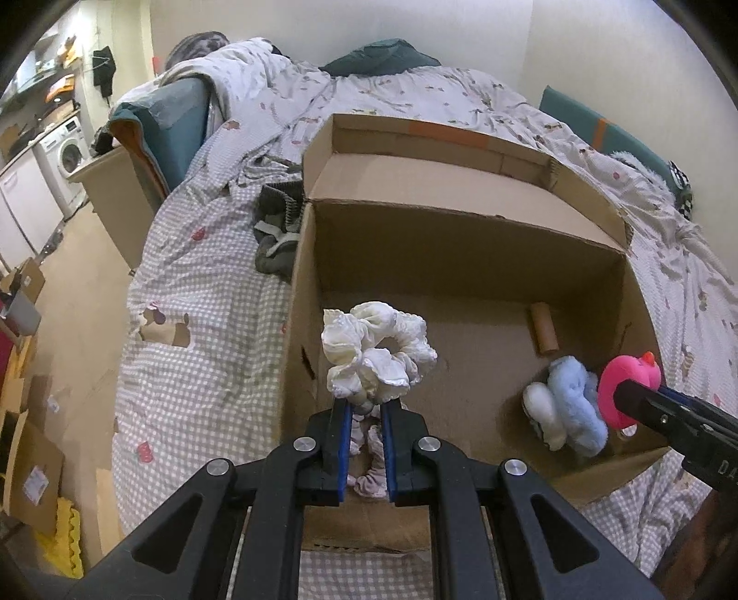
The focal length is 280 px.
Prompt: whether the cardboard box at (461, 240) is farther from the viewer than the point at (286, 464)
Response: Yes.

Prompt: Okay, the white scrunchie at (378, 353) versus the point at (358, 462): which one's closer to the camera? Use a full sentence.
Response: The white scrunchie at (378, 353) and the point at (358, 462) differ in depth, and the closer of them is the white scrunchie at (378, 353).

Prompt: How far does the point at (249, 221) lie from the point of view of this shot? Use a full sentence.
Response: Looking through the camera, the point at (249, 221) is about 33.5 centimeters away.

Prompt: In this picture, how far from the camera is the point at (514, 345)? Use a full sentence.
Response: The point at (514, 345) appears at a camera distance of 24.3 centimeters.

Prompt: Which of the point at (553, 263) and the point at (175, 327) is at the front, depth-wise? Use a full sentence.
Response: Comparing the point at (553, 263) and the point at (175, 327), the smaller distance from the camera belongs to the point at (553, 263).

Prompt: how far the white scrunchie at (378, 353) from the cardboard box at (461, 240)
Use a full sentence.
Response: The vector from the white scrunchie at (378, 353) to the cardboard box at (461, 240) has a length of 12.3 centimeters.

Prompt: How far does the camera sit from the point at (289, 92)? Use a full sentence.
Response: The camera is separated from the point at (289, 92) by 63.2 centimeters.

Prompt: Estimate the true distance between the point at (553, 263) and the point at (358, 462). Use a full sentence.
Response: The distance from the point at (553, 263) to the point at (358, 462) is 22.4 centimeters.

